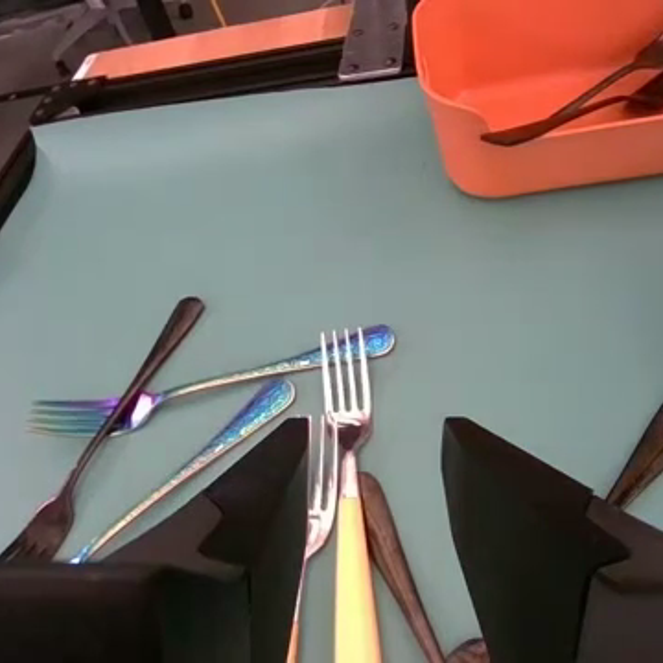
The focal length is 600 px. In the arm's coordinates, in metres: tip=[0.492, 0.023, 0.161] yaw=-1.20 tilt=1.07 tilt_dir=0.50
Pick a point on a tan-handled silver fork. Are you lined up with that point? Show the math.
Tan-handled silver fork: pixel (347, 396)
Where the gripper would land if lowered vertically: (439, 655)
Error right in the picture ≈ -0.033 m
Error up in the picture ≈ 0.123 m
Picture right, in the arm's axes = (cos(yaw), sin(yaw)) = (cos(-1.20), sin(-1.20)) = (0.362, -0.932)
Picture up, in the arm's axes = (-sin(yaw), cos(yaw)) = (0.932, 0.362)
Move = error right × picture right + error up × picture up = -0.033 × (0.362, -0.932) + 0.123 × (0.932, 0.362) = (0.103, 0.075) m
Target = tip + move = (0.492, 0.023) + (0.103, 0.075) = (0.595, 0.098) m
Length of the move = √(0.103² + 0.075²) = 0.127 m
Lined up (within 0.02 m)? 0.127 ≥ 0.02, so no
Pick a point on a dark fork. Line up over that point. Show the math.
Dark fork: pixel (120, 415)
Where the gripper would land if lowered vertically: (439, 655)
Error right in the picture ≈ -0.162 m
Error up in the picture ≈ 0.128 m
Picture right, in the arm's axes = (cos(yaw), sin(yaw)) = (cos(-1.20), sin(-1.20)) = (0.362, -0.932)
Picture up, in the arm's axes = (-sin(yaw), cos(yaw)) = (0.932, 0.362)
Move = error right × picture right + error up × picture up = -0.162 × (0.362, -0.932) + 0.128 × (0.932, 0.362) = (0.061, 0.197) m
Target = tip + move = (0.492, 0.023) + (0.061, 0.197) = (0.553, 0.220) m
Length of the move = √(0.061² + 0.197²) = 0.206 m
Already lined up (within 0.02 m)? 0.206 ≥ 0.02, so no
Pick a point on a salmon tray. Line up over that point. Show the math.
Salmon tray: pixel (590, 129)
Where the gripper would land if lowered vertically: (439, 655)
Error right in the picture ≈ 0.115 m
Error up in the picture ≈ 0.235 m
Picture right, in the arm's axes = (cos(yaw), sin(yaw)) = (cos(-1.20), sin(-1.20)) = (0.362, -0.932)
Picture up, in the arm's axes = (-sin(yaw), cos(yaw)) = (0.932, 0.362)
Move = error right × picture right + error up × picture up = 0.115 × (0.362, -0.932) + 0.235 × (0.932, 0.362) = (0.261, -0.022) m
Target = tip + move = (0.492, 0.023) + (0.261, -0.022) = (0.753, 0.001) m
Length of the move = √(0.261² + (-0.022)²) = 0.262 m
Already lined up (within 0.02 m)? 0.262 ≥ 0.02, so no
